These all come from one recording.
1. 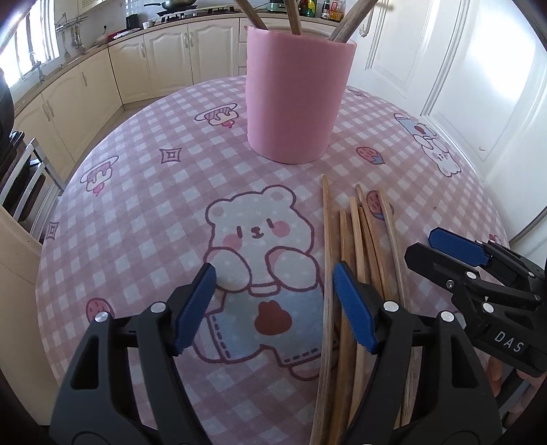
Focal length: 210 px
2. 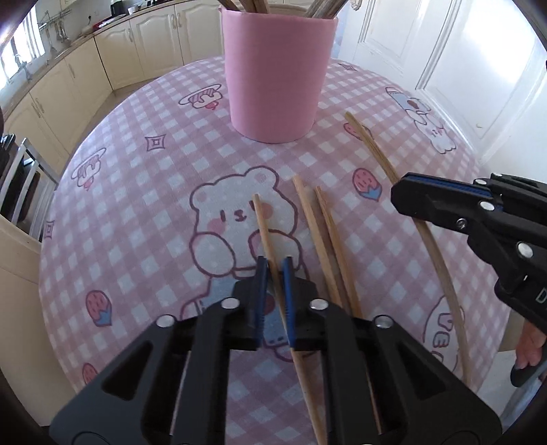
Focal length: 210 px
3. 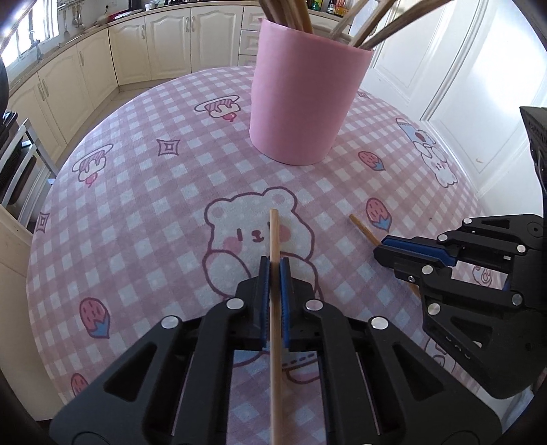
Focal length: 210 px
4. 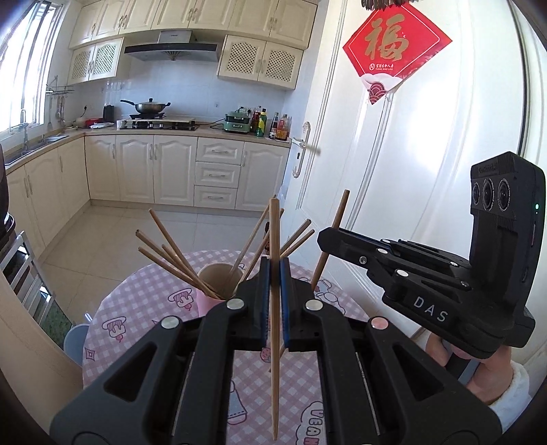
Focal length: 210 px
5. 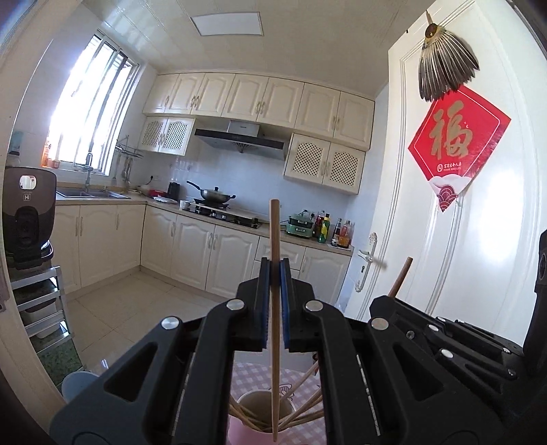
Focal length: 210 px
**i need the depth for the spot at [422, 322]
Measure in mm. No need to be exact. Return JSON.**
{"answer_mm": 87}

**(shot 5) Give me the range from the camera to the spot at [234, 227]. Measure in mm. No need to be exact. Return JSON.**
{"answer_mm": 1767}

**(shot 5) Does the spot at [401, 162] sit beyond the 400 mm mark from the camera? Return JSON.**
{"answer": true}

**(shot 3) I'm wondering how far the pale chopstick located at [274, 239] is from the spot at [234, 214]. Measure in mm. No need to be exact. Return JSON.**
{"answer_mm": 33}

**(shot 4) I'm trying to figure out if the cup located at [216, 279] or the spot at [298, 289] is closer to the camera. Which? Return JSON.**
{"answer": "spot at [298, 289]"}

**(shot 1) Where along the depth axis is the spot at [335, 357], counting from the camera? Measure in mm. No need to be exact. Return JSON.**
{"answer_mm": 96}

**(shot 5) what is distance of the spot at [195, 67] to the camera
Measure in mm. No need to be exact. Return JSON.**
{"answer_mm": 1863}

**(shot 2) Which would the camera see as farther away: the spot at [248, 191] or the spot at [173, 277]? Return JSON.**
{"answer": "spot at [248, 191]"}

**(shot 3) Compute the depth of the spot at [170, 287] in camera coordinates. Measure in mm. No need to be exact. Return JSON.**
{"answer_mm": 109}

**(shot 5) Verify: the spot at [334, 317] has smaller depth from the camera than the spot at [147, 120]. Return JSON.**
{"answer": true}

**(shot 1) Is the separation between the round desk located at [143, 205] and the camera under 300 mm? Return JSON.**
{"answer": true}

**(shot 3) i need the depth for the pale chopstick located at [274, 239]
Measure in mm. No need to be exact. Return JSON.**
{"answer_mm": 131}

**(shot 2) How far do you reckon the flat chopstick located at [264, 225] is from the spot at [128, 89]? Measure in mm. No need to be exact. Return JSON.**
{"answer_mm": 2183}

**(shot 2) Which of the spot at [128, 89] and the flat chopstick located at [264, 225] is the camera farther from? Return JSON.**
{"answer": "spot at [128, 89]"}

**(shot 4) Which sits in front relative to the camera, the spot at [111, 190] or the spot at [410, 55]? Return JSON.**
{"answer": "spot at [410, 55]"}

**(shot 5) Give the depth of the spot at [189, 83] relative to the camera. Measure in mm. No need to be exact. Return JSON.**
{"answer_mm": 1909}

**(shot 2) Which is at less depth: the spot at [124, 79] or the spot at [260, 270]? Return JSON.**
{"answer": "spot at [260, 270]"}

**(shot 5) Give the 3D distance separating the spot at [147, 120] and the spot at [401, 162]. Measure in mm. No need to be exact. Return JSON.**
{"answer_mm": 2641}

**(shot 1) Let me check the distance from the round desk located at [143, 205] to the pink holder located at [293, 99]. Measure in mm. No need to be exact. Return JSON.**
{"answer_mm": 138}

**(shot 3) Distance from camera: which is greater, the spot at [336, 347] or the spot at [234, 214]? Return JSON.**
{"answer": "spot at [234, 214]"}

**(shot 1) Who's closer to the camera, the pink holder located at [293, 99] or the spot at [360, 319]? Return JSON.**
{"answer": "spot at [360, 319]"}

